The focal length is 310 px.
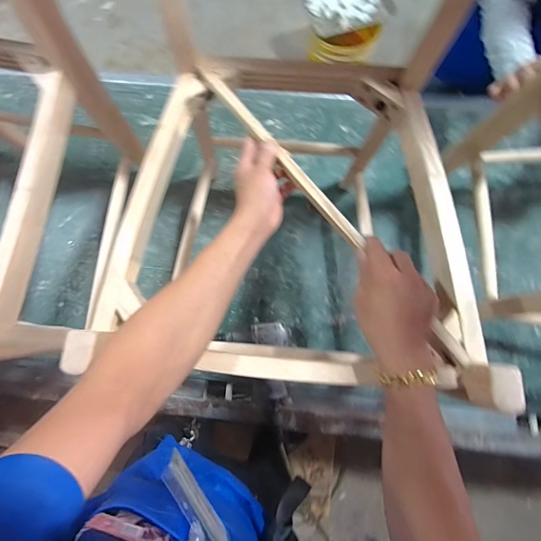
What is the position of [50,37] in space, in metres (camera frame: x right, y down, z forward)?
(-0.309, -0.327, 0.398)

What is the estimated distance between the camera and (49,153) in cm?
41.4

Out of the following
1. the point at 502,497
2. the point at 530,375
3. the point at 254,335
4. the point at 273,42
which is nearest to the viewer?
the point at 254,335

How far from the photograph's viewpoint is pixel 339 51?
148.1 centimetres

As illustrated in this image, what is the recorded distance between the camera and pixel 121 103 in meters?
0.91

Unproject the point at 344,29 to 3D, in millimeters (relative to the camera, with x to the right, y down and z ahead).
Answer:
(337, -1111, 1382)

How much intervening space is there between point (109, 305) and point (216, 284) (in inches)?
5.27

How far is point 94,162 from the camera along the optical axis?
81.5 centimetres

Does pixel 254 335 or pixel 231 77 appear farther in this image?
pixel 254 335

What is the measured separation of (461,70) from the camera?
98.8 centimetres

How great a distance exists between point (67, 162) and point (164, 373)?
0.76m

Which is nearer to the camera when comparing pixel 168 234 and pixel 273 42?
pixel 168 234

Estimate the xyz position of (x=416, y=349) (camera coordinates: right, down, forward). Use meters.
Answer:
(0.143, 0.077, 0.326)

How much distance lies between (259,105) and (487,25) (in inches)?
22.06

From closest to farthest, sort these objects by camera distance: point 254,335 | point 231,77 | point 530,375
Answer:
point 231,77, point 254,335, point 530,375

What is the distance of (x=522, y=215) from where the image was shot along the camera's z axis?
0.85m

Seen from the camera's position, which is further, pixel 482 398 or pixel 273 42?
pixel 273 42

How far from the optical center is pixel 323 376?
0.36 meters

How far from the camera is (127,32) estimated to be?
68.60 inches

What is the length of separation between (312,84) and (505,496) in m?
1.70

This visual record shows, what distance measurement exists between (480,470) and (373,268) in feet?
4.78

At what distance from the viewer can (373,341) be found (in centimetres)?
33.3

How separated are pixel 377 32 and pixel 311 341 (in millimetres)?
1575
